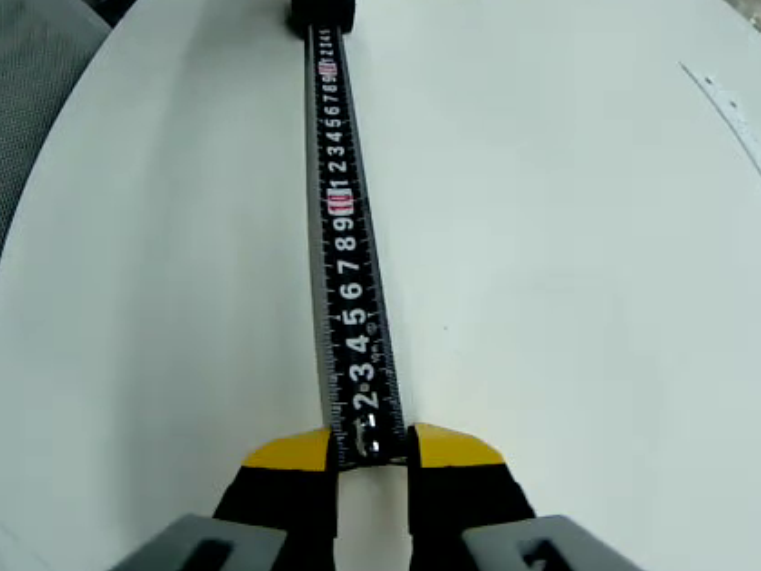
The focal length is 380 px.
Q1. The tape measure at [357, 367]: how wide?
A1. 0.026 meters

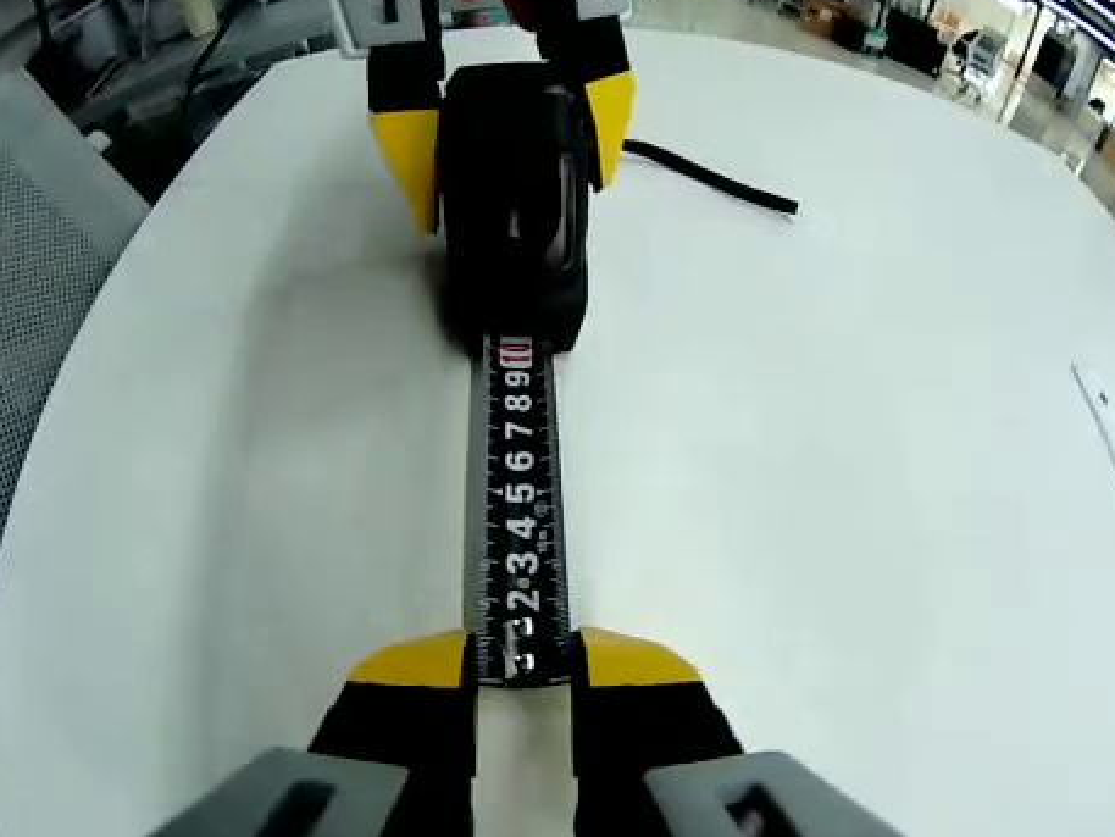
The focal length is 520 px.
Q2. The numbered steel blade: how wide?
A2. 0.024 meters

